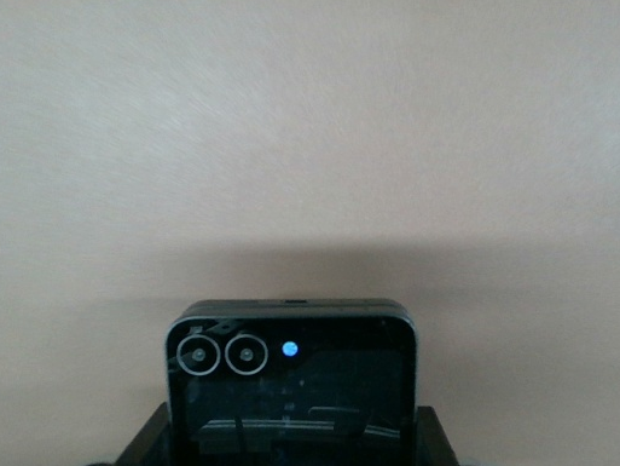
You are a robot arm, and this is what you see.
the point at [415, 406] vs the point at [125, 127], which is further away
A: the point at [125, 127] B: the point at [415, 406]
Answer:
A
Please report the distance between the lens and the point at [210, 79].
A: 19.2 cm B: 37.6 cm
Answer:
A
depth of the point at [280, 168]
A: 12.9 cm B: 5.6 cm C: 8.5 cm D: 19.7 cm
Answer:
D
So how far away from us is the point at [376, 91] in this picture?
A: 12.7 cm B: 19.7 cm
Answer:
B
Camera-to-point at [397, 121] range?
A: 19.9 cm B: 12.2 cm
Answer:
A
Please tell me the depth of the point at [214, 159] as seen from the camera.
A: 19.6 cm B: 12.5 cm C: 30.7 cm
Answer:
A
